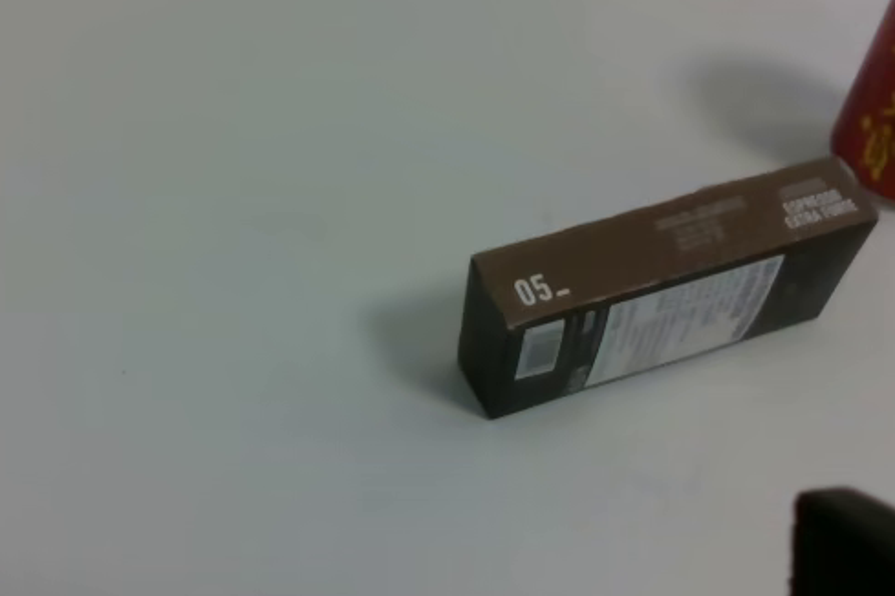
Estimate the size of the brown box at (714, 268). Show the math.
Real size ≈ 15.9 cm
Endpoints: (458, 344), (877, 221)
Size in the image = √((877 - 458)² + (344 - 221)²) = 437 px
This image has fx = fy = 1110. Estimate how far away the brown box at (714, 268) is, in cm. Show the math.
Depth = focal length · real size / size in the image = 1110 · 15.9 / 437 = 40.4 cm
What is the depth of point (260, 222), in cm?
49.3
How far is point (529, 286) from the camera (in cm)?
38.1
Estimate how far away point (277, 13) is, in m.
0.588
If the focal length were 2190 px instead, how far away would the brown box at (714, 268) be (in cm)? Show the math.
Depth = focal length · real size / size in the image = 2190 · 15.9 / 437 = 79.7 cm
